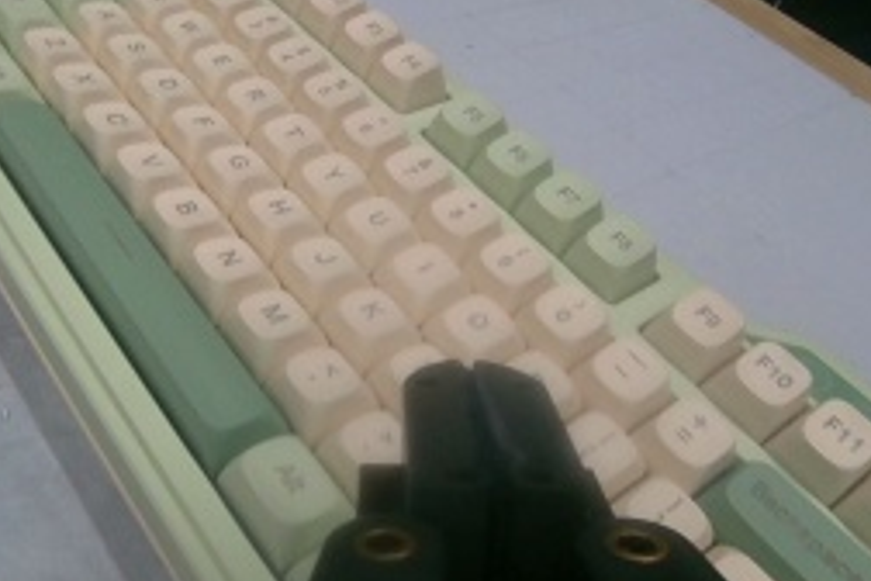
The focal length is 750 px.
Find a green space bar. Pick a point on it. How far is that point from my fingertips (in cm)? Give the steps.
Where the fingertips would meet: pixel (465, 448), depth ≈ 11.2 cm
Green space bar: pixel (222, 413), depth ≈ 14.3 cm
Ahead = object depth - fingertip depth = 14.3 - 11.2 = 3.1 cm
Right of the fingertips ≈ -4.4 cm
Down from the fingertips ≈ -0.5 cm
Straight-line distance = √(ahead² + right² + down²) = √(3.1² + (-4.4)² + (-0.5)²) = 5.4 cm
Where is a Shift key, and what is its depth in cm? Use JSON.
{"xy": [772, 520], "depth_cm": 14.5}
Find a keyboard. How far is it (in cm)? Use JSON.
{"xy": [271, 219], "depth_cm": 17.6}
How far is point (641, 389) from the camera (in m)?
0.16
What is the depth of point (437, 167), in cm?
19.3
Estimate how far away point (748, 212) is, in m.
0.28
